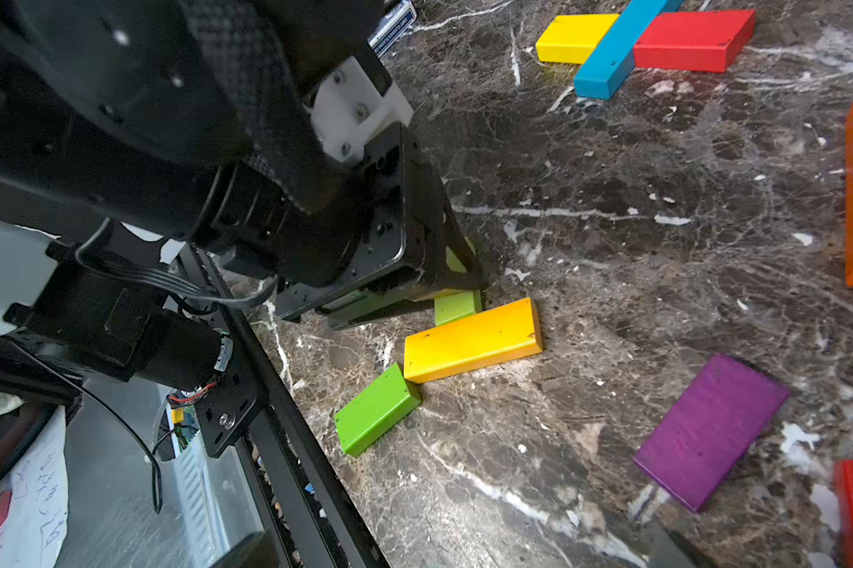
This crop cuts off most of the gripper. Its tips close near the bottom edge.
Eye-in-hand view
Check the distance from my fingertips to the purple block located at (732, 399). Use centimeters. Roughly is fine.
Approximately 13 cm.
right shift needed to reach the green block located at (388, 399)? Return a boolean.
False
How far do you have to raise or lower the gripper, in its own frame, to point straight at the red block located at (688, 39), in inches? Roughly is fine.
The up/down offset of the red block located at (688, 39) from the tool axis, in gripper coordinates, is 6 in up.
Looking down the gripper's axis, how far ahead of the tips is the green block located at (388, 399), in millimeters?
137 mm more.
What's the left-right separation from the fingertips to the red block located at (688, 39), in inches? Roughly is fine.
Just about 6 in to the right.
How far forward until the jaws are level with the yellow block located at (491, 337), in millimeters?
About 136 mm along the axis.
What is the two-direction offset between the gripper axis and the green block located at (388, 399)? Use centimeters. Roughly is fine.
Shift 5 cm to the left and 5 cm down.
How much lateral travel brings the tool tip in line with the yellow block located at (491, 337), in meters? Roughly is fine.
0.02 m to the right.
